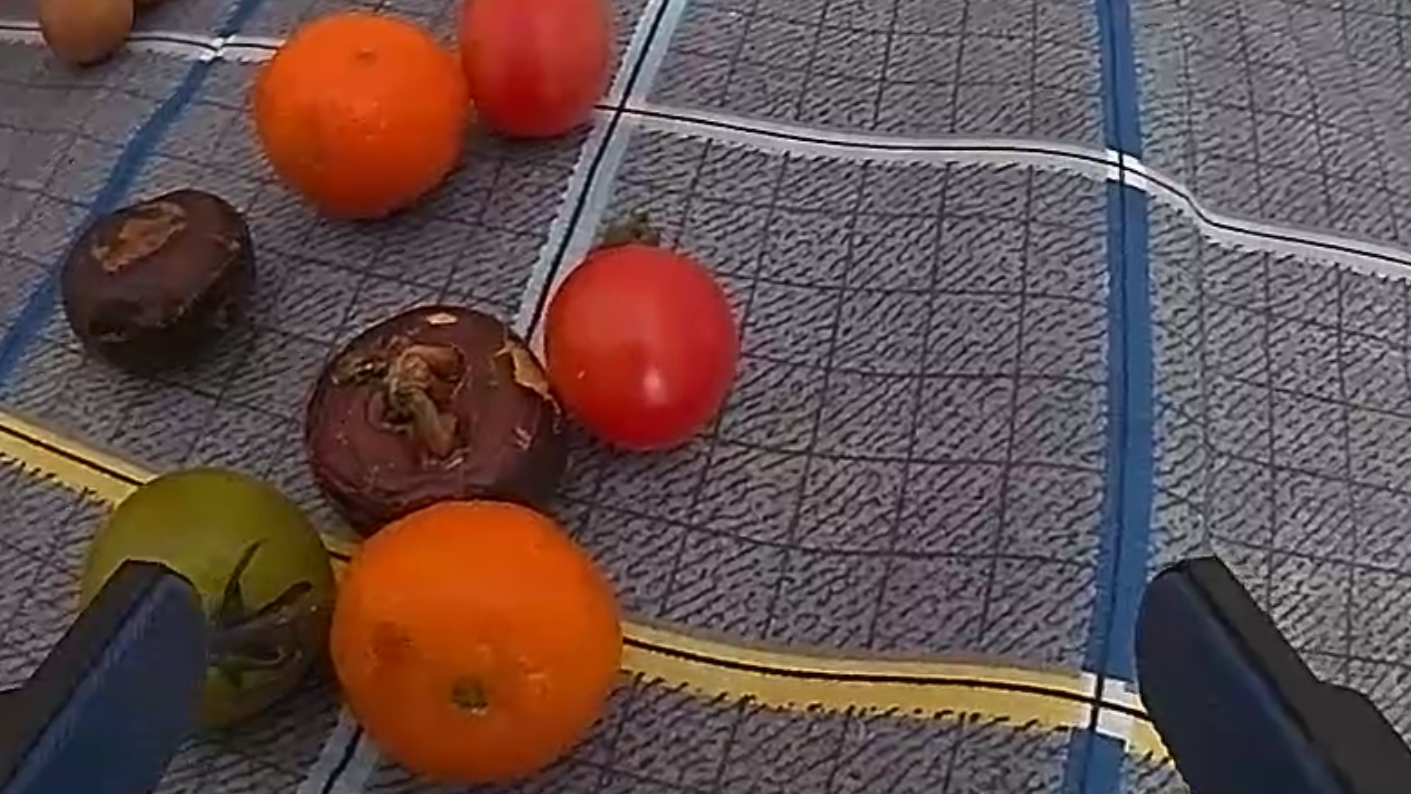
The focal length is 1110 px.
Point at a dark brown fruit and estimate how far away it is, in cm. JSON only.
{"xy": [433, 410], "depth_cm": 15.9}
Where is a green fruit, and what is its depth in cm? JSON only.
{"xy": [252, 557], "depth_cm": 13.9}
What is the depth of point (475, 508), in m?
0.141
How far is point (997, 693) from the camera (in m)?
0.149
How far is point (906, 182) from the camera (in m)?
0.216
